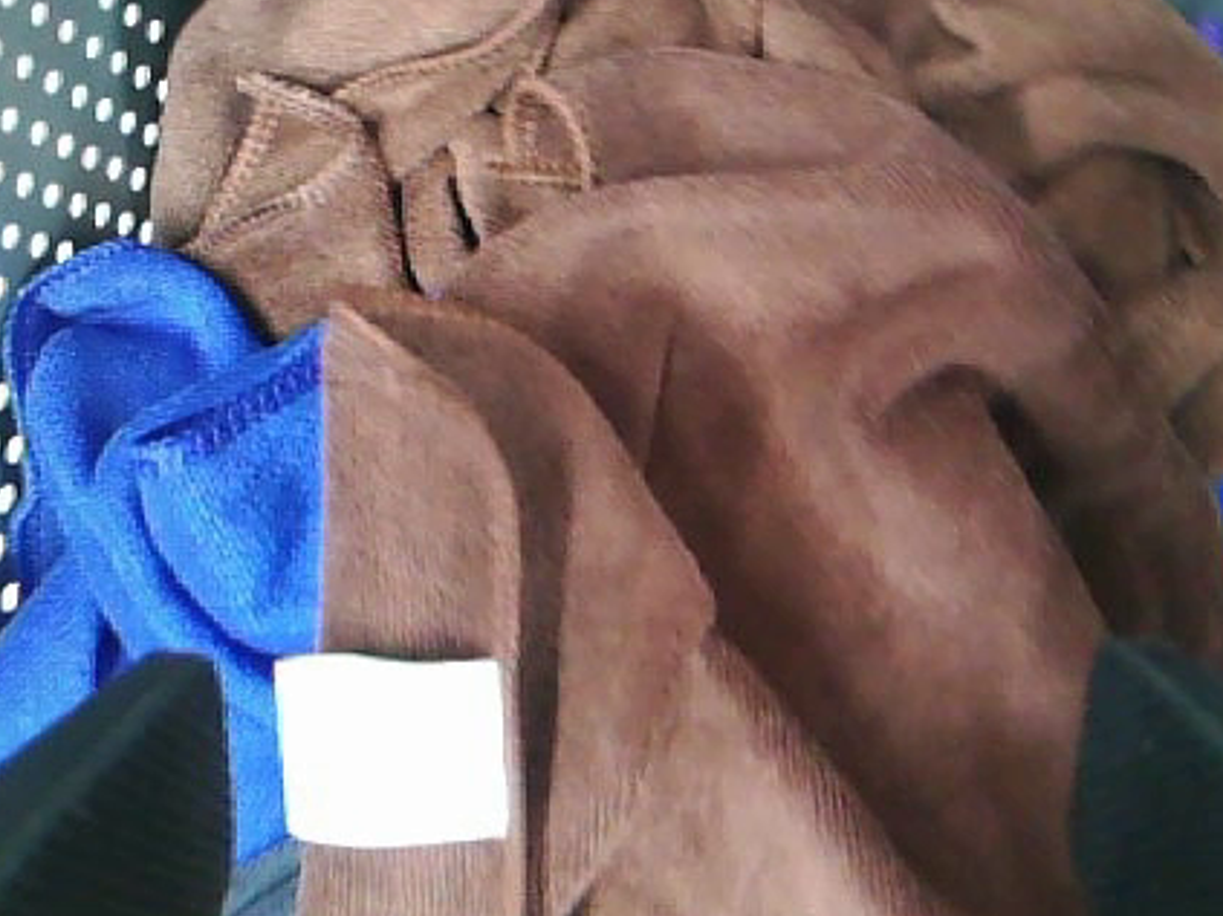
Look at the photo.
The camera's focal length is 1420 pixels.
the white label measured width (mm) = 34
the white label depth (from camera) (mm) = 207
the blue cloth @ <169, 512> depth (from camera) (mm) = 251
